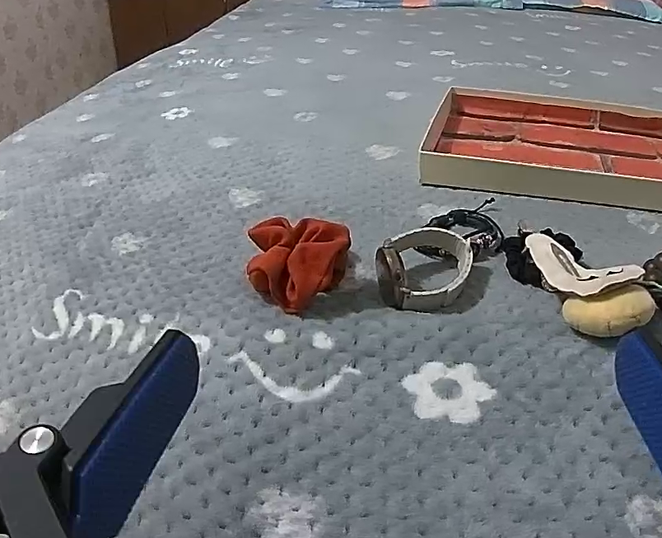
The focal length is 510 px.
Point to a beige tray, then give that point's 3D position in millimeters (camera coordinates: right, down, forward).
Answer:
[570, 184], at (227, -77, 443)

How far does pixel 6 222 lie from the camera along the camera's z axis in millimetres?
467

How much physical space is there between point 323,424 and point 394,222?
0.23m

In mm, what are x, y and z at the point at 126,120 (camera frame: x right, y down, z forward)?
(-320, -214, 714)

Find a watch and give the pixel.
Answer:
(423, 279)

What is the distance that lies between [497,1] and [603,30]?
0.42 metres

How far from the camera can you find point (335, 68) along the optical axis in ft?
2.93

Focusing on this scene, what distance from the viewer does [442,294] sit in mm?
343

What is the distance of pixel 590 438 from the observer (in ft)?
0.79

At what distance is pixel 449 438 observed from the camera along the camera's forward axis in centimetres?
25.8

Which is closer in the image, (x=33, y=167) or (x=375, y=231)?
(x=375, y=231)

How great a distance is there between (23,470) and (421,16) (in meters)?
1.54

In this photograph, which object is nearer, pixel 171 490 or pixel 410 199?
pixel 171 490

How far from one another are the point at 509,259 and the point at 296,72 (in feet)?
2.13

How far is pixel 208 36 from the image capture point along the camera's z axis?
1270mm

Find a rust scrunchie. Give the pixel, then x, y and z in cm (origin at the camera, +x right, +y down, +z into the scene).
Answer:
[296, 263], at (-2.3, -0.4, 33.7)

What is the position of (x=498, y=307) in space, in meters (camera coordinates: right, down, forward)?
(0.117, 0.029, 0.345)

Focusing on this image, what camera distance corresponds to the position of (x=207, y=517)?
0.750 feet

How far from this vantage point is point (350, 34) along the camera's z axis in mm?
1171

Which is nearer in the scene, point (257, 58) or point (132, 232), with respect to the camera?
point (132, 232)
